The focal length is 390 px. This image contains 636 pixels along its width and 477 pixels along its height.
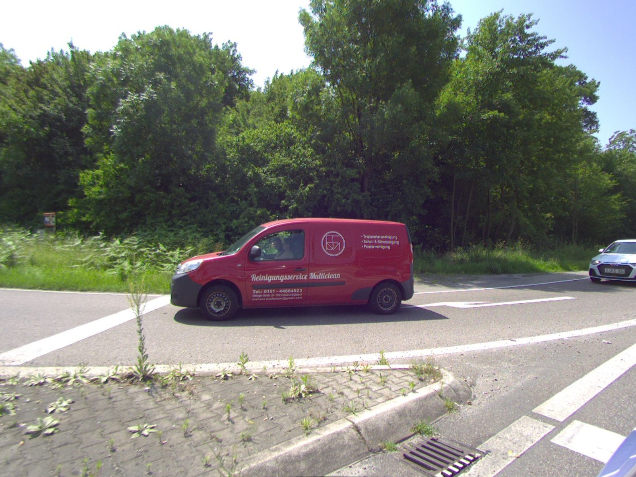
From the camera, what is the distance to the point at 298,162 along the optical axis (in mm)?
15768

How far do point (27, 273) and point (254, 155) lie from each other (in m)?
9.55

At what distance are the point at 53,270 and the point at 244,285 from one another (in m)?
7.62

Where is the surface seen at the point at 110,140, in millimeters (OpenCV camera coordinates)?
(-8701, -3953, 16792)

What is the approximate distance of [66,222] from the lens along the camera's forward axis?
60.6 feet

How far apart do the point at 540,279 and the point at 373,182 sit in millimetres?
7797

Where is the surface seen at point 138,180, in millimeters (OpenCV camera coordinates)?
(-6990, -2161, 15549)

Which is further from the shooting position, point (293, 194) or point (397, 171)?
point (397, 171)

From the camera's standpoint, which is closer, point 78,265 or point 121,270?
point 121,270

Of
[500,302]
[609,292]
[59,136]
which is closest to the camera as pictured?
[500,302]

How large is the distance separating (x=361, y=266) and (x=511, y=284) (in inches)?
277

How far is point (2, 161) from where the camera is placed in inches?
770

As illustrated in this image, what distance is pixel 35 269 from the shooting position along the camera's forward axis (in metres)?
11.1

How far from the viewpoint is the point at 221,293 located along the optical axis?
22.2 feet

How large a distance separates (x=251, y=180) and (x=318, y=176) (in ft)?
9.53

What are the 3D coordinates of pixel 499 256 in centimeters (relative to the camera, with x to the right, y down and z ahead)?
(833, 77, 1787)

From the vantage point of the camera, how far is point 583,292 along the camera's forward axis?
10159 mm

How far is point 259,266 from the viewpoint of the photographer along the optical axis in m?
6.85

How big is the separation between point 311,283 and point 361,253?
1.08 m

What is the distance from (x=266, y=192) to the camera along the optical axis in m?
16.0

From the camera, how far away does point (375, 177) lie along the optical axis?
58.5 ft

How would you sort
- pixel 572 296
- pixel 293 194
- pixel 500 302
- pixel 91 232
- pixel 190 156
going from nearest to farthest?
1. pixel 500 302
2. pixel 572 296
3. pixel 293 194
4. pixel 190 156
5. pixel 91 232
